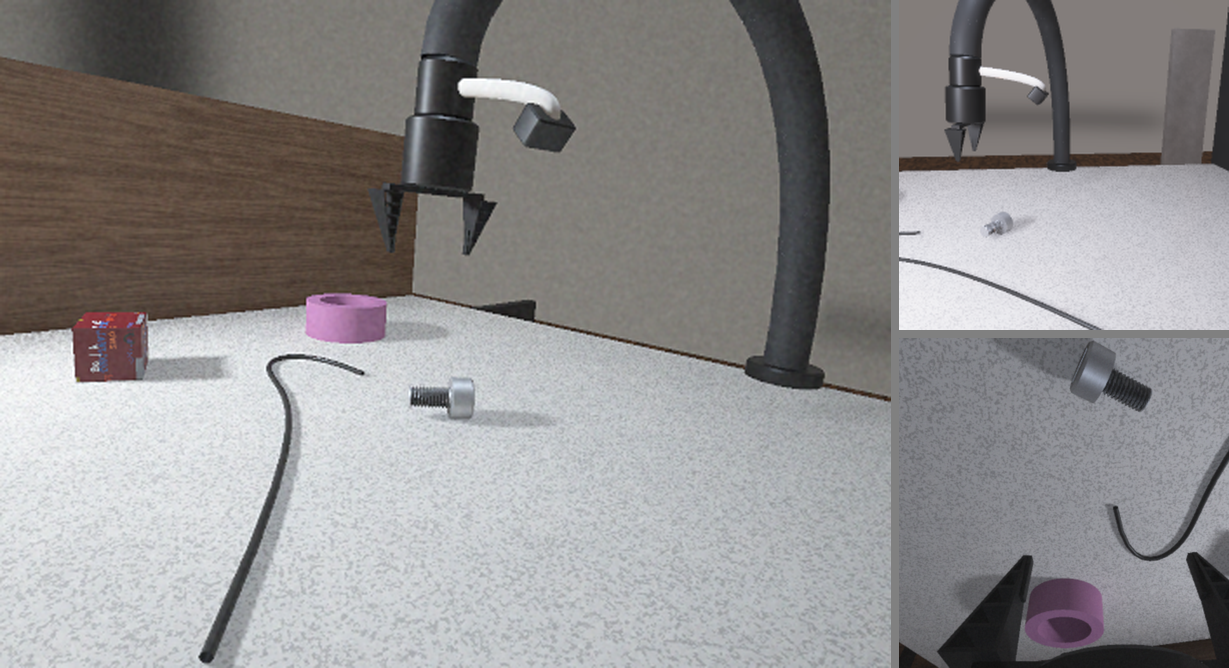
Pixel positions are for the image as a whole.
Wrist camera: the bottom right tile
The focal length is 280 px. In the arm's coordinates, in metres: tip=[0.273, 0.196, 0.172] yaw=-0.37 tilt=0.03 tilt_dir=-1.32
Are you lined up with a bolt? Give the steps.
Bolt: at (1099, 377)
Spot straight below the gripper: (1097, 434)
Gap right in the image: about 0.000 m
Gap up in the image: about 0.061 m
Image right, in the arm's axes = (cos(yaw), sin(yaw)) = (cos(-0.37), sin(-0.37)) = (0.932, -0.362)
Image up, in the arm's axes = (-sin(yaw), cos(yaw)) = (0.362, 0.932)
Move = gap right * image right + gap up * image up = 0.000 * (0.932, -0.362) + 0.061 * (0.362, 0.932) = (0.022, 0.057) m
New position = tip + move = (0.273, 0.196) + (0.022, 0.057) = (0.295, 0.253) m
Distance to move = sqrt(0.022^2 + 0.057^2) = 0.061 m
Lined up (within 0.02 m)? 0.061 >= 0.02, so no
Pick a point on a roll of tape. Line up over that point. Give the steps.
Roll of tape: at (1066, 604)
Spot straight below the gripper: (1097, 434)
Gap right in the image: about -0.043 m
Gap up in the image: about -0.217 m
Image right, in the arm's axes = (cos(yaw), sin(yaw)) = (cos(-0.37), sin(-0.37)) = (0.932, -0.362)
Image up, in the arm's axes = (-sin(yaw), cos(yaw)) = (0.362, 0.932)
Move = gap right * image right + gap up * image up = -0.043 * (0.932, -0.362) + (-0.217) * (0.362, 0.932) = (-0.119, -0.187) m
New position = tip + move = (0.273, 0.196) + (-0.119, -0.187) = (0.154, 0.009) m
Distance to move = sqrt((-0.119)^2 + (-0.187)^2) = 0.222 m
Lined up to begin with (within 0.02 m)? 0.222 >= 0.02, so no
